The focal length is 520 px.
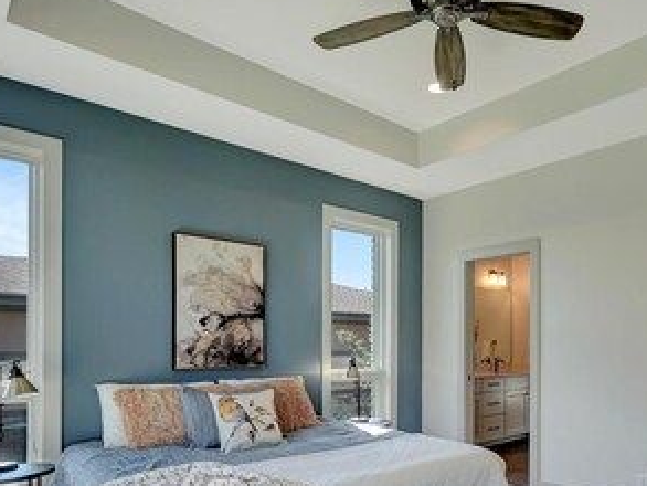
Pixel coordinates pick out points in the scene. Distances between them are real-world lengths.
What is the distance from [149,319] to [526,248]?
297 centimetres

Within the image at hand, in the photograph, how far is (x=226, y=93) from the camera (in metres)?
3.71

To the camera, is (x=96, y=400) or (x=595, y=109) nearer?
(x=595, y=109)

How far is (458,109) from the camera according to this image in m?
4.11

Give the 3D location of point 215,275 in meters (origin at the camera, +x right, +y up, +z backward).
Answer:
(-0.72, -0.28, -4.27)

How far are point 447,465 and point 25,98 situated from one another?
3.32 m

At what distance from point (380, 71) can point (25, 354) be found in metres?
2.83

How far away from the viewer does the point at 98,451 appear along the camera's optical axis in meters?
3.26

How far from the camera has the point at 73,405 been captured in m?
3.67

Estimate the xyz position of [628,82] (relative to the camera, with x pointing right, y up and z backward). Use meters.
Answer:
(1.84, 0.97, -2.92)

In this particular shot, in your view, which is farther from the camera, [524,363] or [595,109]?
[524,363]

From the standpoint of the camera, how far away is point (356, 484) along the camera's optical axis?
221 cm

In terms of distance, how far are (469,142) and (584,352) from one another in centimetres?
189

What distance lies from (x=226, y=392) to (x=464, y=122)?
2680 mm

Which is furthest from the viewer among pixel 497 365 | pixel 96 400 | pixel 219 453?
pixel 497 365

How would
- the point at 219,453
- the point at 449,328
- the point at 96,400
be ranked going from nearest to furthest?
the point at 219,453 → the point at 96,400 → the point at 449,328

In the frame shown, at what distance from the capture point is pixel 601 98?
306 centimetres

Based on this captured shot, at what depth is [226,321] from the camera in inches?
168

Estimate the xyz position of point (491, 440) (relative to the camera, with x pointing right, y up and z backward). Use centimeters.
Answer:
(193, -227, -540)

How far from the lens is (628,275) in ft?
11.1

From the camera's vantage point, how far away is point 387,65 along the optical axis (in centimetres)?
360

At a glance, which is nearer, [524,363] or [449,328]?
[449,328]

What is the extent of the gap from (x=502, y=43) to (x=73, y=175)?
2.80m
